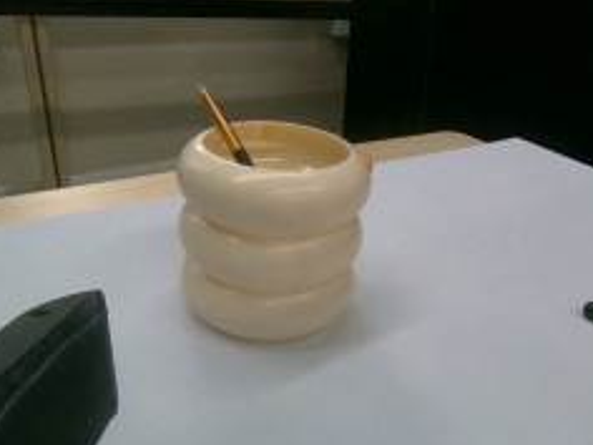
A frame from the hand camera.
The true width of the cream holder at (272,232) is 10 cm.
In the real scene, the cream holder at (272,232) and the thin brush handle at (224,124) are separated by 8 cm, point to point.
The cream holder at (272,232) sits 26 cm from the camera.
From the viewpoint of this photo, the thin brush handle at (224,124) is 30 cm away.
